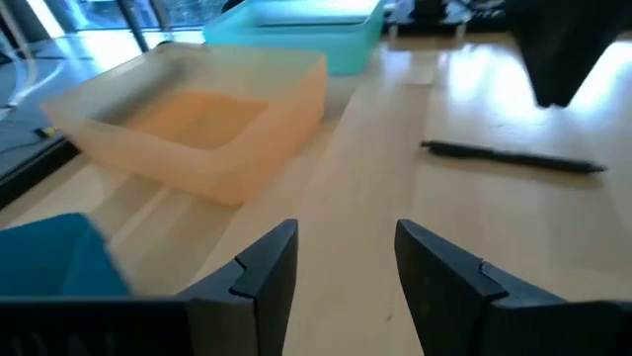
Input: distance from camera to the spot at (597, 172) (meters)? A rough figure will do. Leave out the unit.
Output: 0.26
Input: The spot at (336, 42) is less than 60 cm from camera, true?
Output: Yes.
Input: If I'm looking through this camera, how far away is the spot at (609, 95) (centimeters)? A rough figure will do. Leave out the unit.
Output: 35
